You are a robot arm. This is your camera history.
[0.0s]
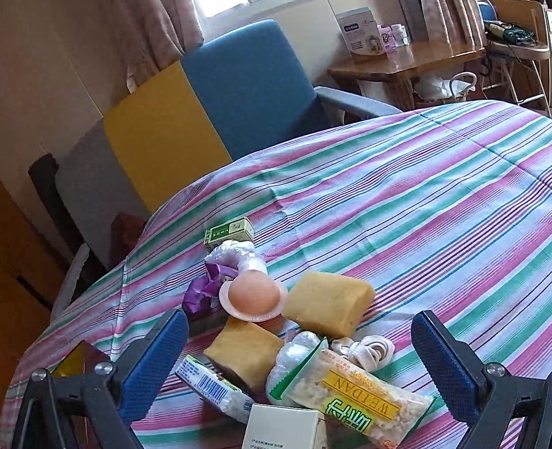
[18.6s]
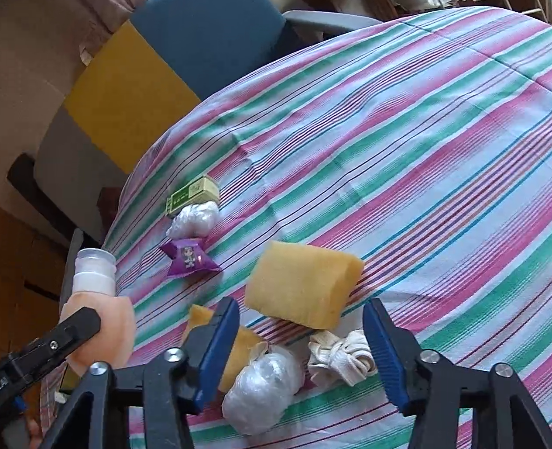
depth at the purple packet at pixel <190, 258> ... 0.260 m
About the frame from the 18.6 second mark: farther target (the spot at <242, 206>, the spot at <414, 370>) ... the spot at <242, 206>
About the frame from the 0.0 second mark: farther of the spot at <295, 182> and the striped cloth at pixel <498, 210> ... the spot at <295, 182>
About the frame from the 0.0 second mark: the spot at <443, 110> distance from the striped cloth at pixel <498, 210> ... 0.313 m
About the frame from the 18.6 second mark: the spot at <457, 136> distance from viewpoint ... 0.189 m
